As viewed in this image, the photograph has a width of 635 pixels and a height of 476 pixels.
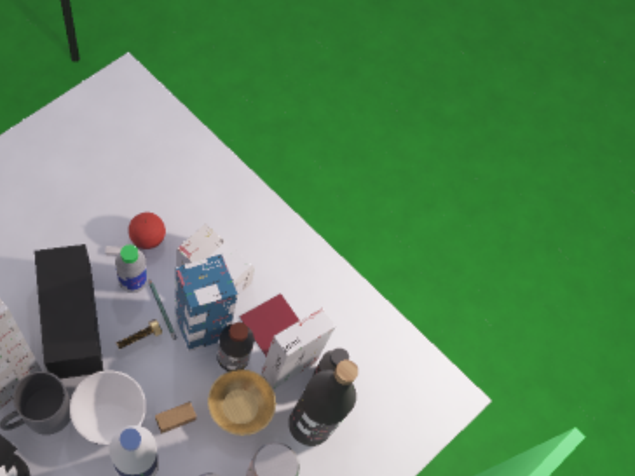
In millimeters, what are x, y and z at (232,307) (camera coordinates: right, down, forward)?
(-137, 112, 1181)

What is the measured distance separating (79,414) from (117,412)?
0.066 m

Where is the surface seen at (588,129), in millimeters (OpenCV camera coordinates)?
(859, -339, 2611)

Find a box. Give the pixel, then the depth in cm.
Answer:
[203, 300], 112.0 cm

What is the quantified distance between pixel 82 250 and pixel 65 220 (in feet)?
0.501

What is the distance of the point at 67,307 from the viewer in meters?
1.189

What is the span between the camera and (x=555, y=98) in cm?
265.2

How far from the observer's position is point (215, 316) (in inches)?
46.63

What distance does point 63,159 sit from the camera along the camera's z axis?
1.427 meters

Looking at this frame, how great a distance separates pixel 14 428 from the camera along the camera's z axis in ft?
3.755

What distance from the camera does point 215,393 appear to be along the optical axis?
1240 mm

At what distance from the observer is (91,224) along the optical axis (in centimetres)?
137.1

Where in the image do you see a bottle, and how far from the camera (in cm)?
(135,455), 101.1 cm

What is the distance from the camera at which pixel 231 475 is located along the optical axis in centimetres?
119.9
